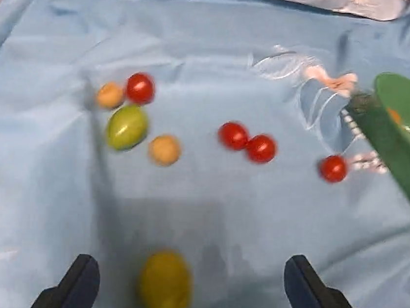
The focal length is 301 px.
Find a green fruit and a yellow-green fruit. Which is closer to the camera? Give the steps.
Green fruit: pixel (127, 127), depth ~ 24.9 cm
Yellow-green fruit: pixel (164, 285), depth ~ 17.3 cm
Comparison: 17.3 < 24.9
Answer: yellow-green fruit
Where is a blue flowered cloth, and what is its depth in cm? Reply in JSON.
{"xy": [244, 33], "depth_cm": 43.9}
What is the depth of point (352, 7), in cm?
55.2
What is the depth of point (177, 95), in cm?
31.9
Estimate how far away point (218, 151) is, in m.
0.283
